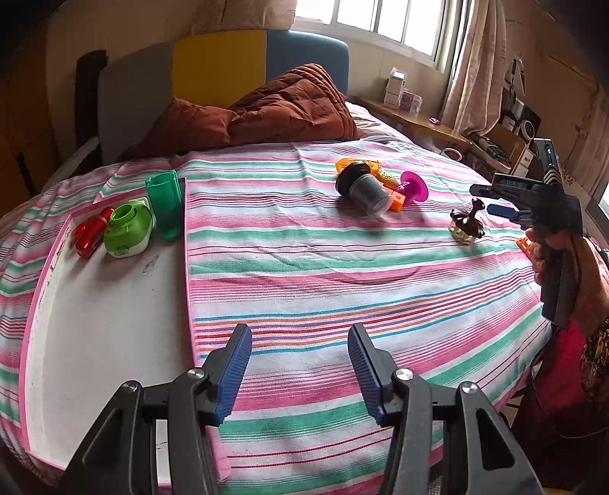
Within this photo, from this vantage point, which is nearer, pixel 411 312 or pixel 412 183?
pixel 411 312

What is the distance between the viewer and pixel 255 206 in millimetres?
275

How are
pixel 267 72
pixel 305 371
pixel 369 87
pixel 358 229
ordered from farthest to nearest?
pixel 369 87 → pixel 267 72 → pixel 358 229 → pixel 305 371

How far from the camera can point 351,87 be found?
3.379 ft

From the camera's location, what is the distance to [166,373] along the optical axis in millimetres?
133

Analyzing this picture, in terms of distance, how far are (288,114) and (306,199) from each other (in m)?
0.243

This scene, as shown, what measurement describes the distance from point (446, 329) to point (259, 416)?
0.583 ft

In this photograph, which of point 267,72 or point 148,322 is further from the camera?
point 267,72

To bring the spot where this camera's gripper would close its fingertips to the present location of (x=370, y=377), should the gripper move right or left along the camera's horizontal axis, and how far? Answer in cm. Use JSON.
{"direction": "right", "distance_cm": 2.7}

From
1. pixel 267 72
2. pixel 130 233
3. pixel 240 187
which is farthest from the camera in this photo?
pixel 267 72

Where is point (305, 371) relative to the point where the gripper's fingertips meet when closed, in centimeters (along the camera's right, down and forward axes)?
(0.4, 3.7, 1.8)

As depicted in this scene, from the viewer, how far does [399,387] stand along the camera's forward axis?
0.229 feet

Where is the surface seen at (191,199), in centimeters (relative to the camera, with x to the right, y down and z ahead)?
(-13.7, -8.4, 26.8)

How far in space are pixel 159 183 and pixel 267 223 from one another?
0.421 feet

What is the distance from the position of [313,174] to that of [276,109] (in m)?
0.193

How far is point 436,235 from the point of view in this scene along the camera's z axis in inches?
11.37

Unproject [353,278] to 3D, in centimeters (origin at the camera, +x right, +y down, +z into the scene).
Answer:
(5.0, 1.2, 21.3)

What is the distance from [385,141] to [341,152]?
8.61 inches

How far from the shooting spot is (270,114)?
0.387 metres

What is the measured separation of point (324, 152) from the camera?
1.331 ft

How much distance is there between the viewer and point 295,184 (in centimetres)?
32.4

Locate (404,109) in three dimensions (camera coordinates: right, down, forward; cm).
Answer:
(61.0, -90.6, 102.8)

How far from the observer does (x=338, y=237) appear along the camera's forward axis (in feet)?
0.835

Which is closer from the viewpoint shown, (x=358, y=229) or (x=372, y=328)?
(x=372, y=328)

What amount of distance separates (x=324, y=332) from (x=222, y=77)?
3.200ft

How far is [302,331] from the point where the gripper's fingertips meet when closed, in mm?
44

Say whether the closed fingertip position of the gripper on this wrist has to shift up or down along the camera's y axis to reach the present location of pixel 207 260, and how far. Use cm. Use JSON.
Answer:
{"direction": "up", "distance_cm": 4.0}
